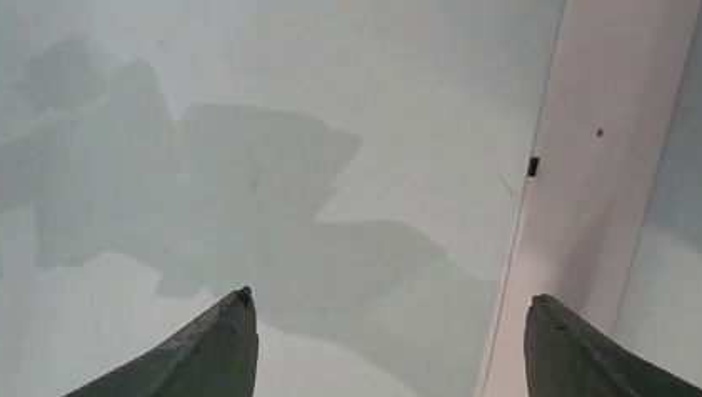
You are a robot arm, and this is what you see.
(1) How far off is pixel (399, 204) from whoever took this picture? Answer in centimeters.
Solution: 20.4 cm
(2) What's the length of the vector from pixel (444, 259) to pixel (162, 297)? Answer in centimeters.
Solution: 12.5 cm
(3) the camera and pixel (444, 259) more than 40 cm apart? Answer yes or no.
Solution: no
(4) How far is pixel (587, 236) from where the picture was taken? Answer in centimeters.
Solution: 16.1 cm
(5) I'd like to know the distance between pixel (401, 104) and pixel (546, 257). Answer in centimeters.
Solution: 6.2 cm
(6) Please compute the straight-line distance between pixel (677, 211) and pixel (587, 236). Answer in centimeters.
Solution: 2.1 cm
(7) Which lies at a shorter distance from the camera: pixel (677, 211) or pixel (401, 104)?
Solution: pixel (677, 211)
